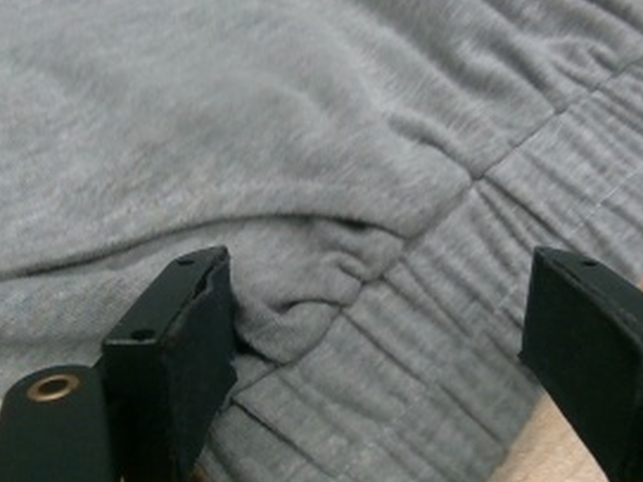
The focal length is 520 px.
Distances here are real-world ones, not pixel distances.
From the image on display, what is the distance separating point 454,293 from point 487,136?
0.168 feet

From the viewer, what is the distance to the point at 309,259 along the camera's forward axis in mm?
109

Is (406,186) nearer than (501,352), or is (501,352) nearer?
(501,352)

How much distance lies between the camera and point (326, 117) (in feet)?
0.443

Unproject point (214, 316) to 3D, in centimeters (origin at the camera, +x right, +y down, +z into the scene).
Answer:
(-1.8, 1.3, 8.6)

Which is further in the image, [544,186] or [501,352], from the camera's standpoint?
[544,186]

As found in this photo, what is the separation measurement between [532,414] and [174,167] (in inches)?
3.71

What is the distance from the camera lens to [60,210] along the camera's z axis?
114 mm

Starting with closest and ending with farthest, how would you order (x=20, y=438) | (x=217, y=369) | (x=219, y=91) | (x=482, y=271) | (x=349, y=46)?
(x=20, y=438) → (x=217, y=369) → (x=482, y=271) → (x=219, y=91) → (x=349, y=46)

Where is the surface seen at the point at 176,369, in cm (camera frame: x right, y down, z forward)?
(-1.9, 1.7, 6.9)

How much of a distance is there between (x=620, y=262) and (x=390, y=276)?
0.052 meters

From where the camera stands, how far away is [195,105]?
13.7 centimetres

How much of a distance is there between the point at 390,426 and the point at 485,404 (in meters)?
0.018

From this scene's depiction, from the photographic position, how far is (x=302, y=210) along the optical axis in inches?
4.56

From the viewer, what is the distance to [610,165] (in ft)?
0.427

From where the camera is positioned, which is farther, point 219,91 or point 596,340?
point 219,91

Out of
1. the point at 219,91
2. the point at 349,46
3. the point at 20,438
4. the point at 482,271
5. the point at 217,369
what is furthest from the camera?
the point at 349,46

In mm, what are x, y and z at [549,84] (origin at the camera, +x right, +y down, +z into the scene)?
(66, -45, 148)

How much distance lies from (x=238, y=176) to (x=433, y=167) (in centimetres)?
4.6

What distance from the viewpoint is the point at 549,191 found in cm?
12.3

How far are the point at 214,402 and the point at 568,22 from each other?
0.529ft

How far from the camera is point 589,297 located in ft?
0.249

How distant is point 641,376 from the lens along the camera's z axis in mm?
65
